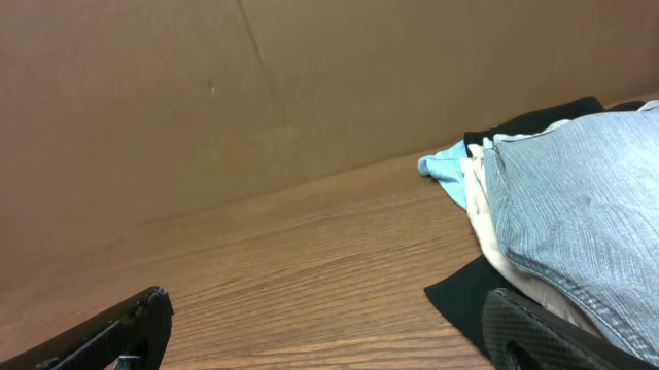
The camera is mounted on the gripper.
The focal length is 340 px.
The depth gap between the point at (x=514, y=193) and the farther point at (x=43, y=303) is 23.1 centimeters.
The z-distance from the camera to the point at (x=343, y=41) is 52.7 centimeters.
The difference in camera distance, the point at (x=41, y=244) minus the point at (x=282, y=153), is 14.6 centimeters.
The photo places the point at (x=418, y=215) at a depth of 44.1 centimeters.
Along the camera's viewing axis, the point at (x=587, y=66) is 53.6 centimeters out.
